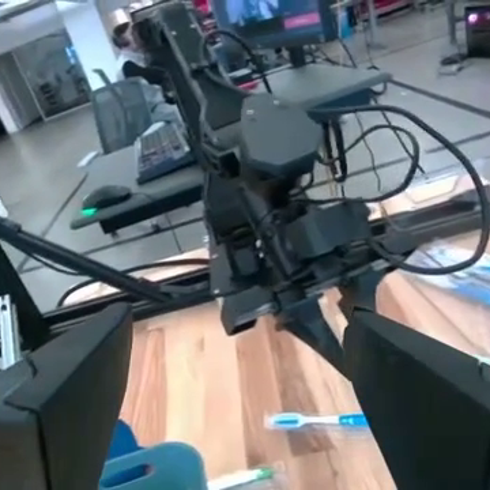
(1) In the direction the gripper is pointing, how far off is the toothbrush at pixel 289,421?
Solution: 0.261 metres forward.
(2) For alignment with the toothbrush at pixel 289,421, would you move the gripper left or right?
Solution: Easy: right.
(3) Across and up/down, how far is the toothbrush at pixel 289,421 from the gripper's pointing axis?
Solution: Shift 0.082 metres right and 0.268 metres down.
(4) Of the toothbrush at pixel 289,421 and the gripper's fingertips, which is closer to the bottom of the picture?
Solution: The toothbrush at pixel 289,421 is closer to the bottom edge than the gripper's fingertips.
